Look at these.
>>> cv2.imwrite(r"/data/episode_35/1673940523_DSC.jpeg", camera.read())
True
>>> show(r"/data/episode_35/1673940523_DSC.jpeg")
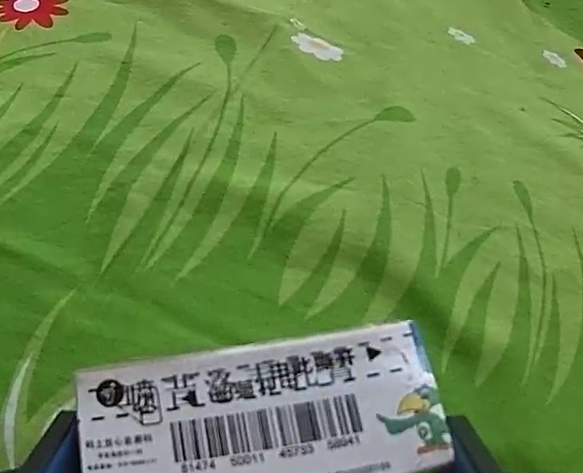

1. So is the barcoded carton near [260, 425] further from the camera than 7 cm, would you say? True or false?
True
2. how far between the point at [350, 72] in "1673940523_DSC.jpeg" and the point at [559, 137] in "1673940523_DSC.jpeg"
9 cm
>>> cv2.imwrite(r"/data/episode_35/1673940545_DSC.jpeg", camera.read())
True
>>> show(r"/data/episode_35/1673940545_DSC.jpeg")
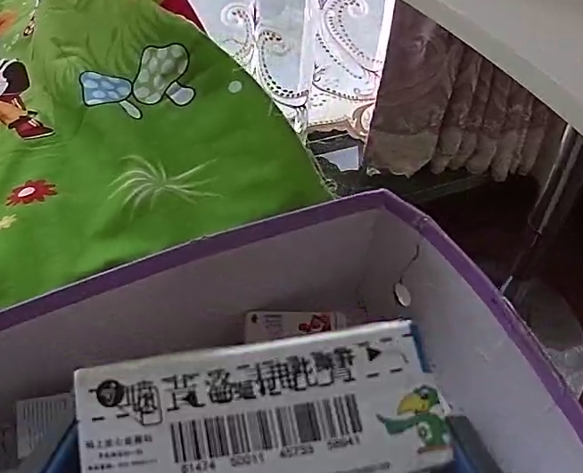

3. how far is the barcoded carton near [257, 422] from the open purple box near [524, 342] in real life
22 cm
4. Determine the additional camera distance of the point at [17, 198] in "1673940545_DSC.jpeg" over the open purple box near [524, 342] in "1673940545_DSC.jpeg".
7 cm
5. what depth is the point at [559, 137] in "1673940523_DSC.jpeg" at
21 cm
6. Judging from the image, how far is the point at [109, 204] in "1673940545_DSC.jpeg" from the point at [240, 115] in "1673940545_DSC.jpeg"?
11 cm
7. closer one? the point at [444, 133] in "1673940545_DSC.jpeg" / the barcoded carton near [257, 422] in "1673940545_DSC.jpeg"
The barcoded carton near [257, 422] in "1673940545_DSC.jpeg"
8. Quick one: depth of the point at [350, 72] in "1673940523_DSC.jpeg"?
20 cm
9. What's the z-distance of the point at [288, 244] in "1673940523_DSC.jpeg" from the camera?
16 cm
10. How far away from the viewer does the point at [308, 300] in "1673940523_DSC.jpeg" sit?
15 cm
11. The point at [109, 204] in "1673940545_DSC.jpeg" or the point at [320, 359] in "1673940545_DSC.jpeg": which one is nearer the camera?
The point at [320, 359] in "1673940545_DSC.jpeg"
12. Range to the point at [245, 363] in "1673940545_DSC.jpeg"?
11 cm
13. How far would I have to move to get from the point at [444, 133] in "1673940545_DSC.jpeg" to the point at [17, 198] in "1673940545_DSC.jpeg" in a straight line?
94 cm
